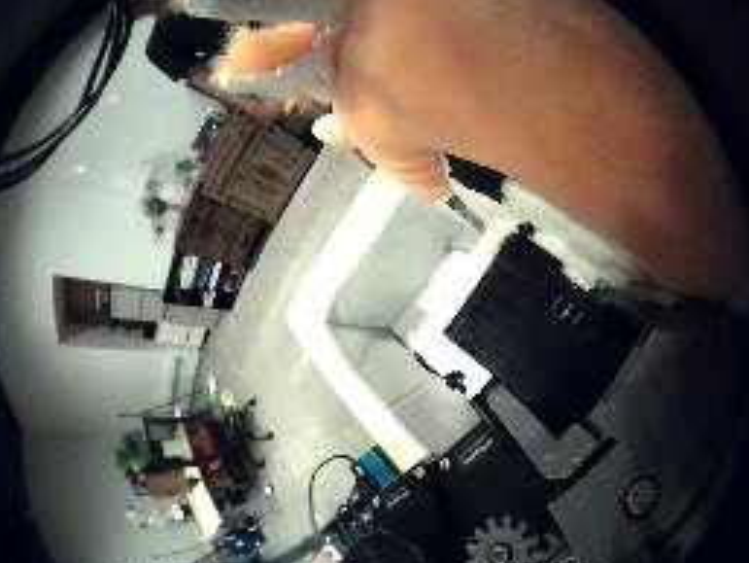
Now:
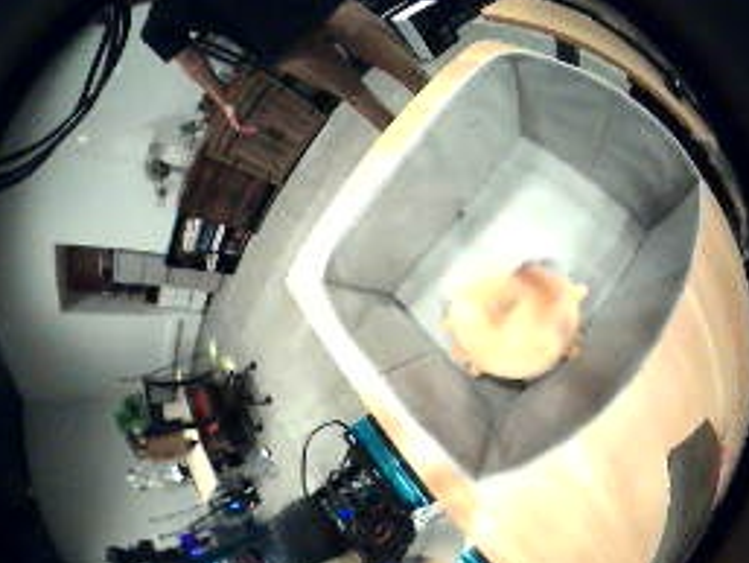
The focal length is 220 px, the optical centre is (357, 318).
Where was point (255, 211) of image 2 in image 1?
[250, 249]
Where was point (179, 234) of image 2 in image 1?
[176, 271]
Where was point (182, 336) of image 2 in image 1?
[180, 373]
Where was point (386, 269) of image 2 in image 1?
[384, 305]
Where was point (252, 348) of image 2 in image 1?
[251, 384]
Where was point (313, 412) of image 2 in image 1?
[316, 447]
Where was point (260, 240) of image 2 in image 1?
[257, 277]
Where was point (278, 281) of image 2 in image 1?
[276, 317]
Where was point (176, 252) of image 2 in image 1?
[173, 288]
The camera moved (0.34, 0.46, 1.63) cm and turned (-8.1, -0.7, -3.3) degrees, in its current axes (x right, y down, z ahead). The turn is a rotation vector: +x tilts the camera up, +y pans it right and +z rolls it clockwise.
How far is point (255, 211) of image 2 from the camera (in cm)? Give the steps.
In image 1: (250, 249)
Lens distortion: too large to triangulate
Estimated depth ≈ 194.2 cm
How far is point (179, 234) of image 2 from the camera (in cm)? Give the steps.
In image 1: (176, 271)
Lens distortion: too large to triangulate
Estimated depth ≈ 172.4 cm
